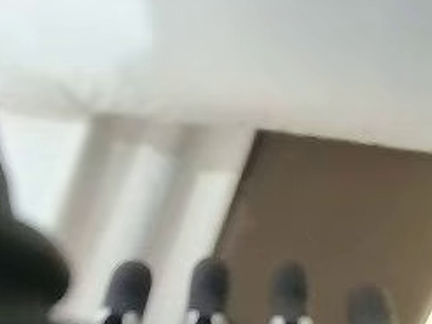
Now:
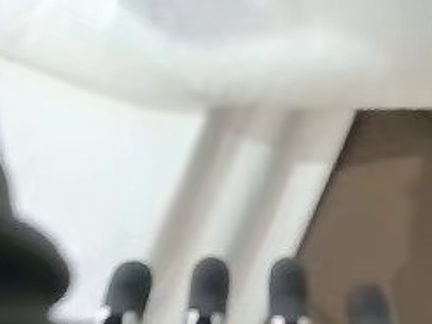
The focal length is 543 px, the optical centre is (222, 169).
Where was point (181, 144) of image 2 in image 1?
[70, 154]
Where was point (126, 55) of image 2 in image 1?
out of view
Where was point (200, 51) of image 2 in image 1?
[82, 46]
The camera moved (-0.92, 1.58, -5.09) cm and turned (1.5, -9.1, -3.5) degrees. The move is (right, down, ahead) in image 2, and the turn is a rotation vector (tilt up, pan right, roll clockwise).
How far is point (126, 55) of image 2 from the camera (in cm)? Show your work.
Same point in image 1: out of view, so can't triangulate
Depth ≈ 39.5 cm
